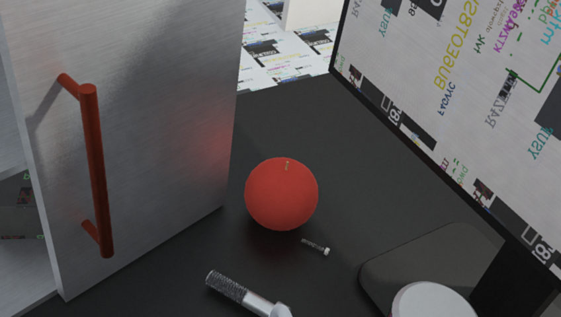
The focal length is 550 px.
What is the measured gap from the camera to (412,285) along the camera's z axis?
0.411 m

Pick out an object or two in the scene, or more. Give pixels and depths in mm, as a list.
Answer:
- bolt (316, 246): 575 mm

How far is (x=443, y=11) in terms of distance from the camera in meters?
0.466

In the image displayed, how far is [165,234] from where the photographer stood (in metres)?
0.550

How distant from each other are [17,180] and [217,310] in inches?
8.89

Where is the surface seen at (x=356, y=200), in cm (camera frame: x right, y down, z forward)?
(8.8, 4.9, 64.0)

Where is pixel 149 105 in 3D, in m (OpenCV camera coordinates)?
(-0.102, -0.041, 0.426)

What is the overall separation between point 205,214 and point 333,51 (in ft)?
0.752

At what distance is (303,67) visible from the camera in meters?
2.547

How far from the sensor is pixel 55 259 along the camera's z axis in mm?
451

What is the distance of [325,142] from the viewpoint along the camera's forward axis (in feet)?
2.326

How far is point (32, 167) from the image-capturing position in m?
0.384

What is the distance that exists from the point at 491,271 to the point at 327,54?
7.328 ft

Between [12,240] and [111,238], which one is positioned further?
[12,240]

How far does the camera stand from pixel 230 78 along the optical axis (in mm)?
484

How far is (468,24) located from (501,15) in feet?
0.109

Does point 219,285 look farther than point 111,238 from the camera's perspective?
Yes

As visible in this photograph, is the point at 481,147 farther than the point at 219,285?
No
